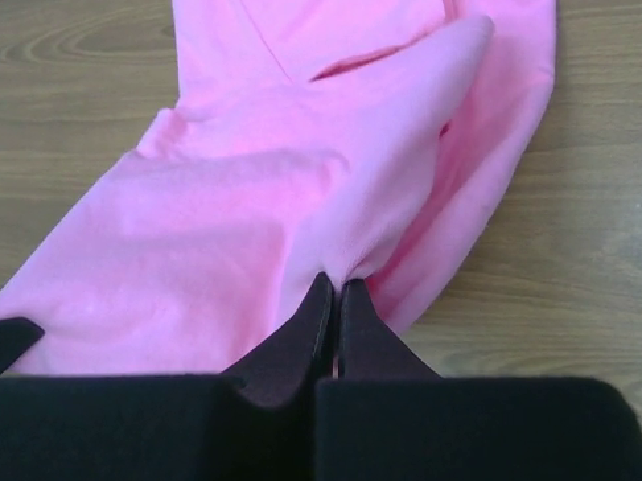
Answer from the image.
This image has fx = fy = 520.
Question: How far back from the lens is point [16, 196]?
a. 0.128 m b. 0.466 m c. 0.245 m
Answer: b.

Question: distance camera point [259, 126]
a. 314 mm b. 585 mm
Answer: a.

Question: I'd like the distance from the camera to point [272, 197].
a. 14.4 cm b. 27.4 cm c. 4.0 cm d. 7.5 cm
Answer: b.

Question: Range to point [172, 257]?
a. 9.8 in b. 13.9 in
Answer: a.

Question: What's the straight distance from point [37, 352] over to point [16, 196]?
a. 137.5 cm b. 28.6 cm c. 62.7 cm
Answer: b.

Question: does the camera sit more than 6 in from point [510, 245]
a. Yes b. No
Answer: a.

